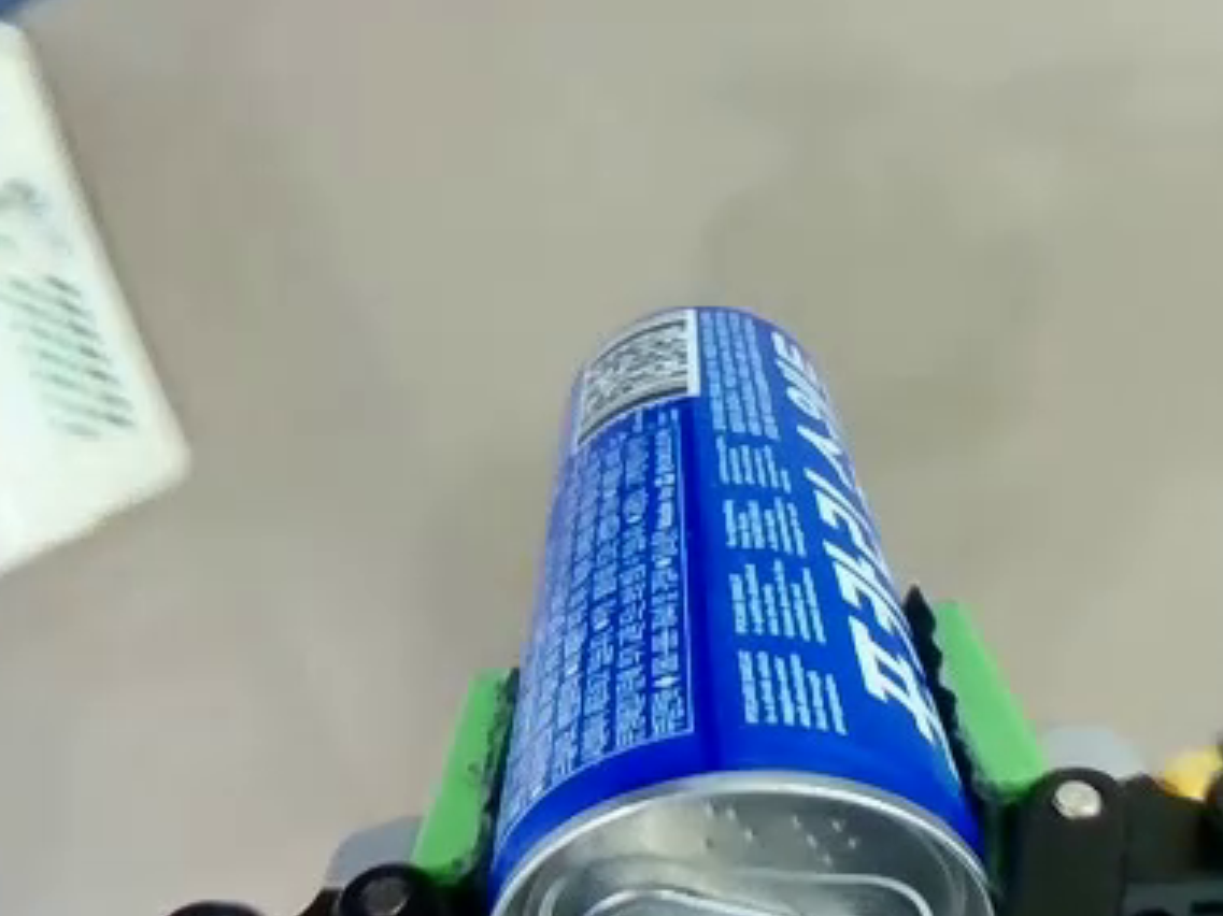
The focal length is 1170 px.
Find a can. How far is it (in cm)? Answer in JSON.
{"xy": [737, 875], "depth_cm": 10.0}
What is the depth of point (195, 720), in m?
0.570
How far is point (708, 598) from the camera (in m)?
0.124
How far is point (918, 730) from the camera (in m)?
0.110
